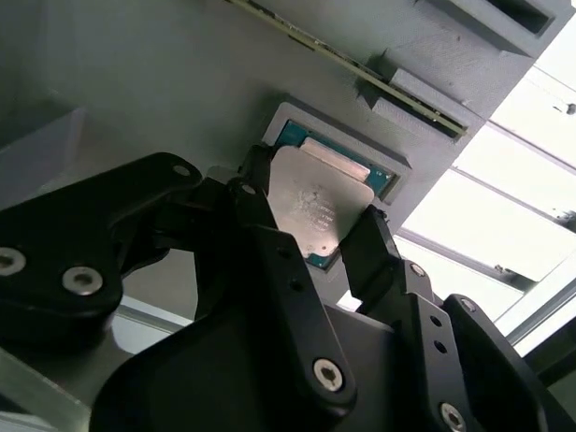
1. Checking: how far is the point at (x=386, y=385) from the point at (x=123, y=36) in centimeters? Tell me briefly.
distance from the point at (x=386, y=385) to the point at (x=123, y=36) is roughly 13.8 centimetres
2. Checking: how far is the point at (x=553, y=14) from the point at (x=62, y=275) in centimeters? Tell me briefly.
distance from the point at (x=553, y=14) to the point at (x=62, y=275) is roughly 13.7 centimetres
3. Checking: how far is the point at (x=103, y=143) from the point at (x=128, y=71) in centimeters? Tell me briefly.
distance from the point at (x=103, y=143) to the point at (x=128, y=71) is roughly 3.3 centimetres
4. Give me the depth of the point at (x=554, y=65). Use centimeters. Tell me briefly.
The point at (x=554, y=65) is at a depth of 13.8 centimetres.
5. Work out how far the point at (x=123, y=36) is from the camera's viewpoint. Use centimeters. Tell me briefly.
The point at (x=123, y=36) is at a depth of 13.1 centimetres.
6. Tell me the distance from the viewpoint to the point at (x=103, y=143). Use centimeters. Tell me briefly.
The point at (x=103, y=143) is at a depth of 15.2 centimetres.
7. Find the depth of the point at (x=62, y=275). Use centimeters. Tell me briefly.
Looking through the camera, the point at (x=62, y=275) is about 6.1 centimetres away.
